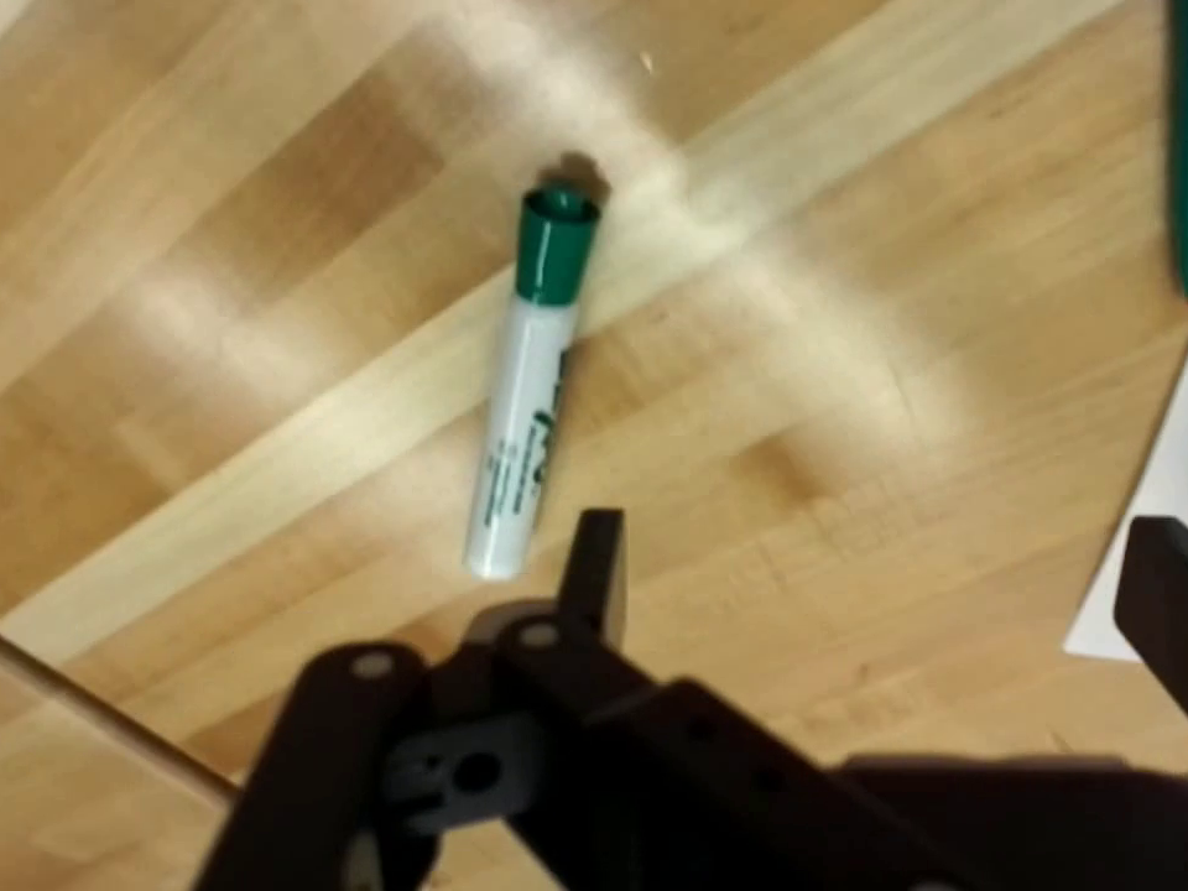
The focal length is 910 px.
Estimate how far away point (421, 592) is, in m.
0.284
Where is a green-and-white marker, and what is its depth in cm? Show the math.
Location: (557, 208)
Edges: (497, 376), (561, 387)
Apparent span = sqrt((561 - 497)**2 + (387 - 376)**2) = 65 px
Real span ~ 1.6 cm
Depth = focal length * real span / apparent span = 910 * 1.6 / 65 = 22.4 cm
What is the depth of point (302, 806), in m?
0.084
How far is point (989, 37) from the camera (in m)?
0.185
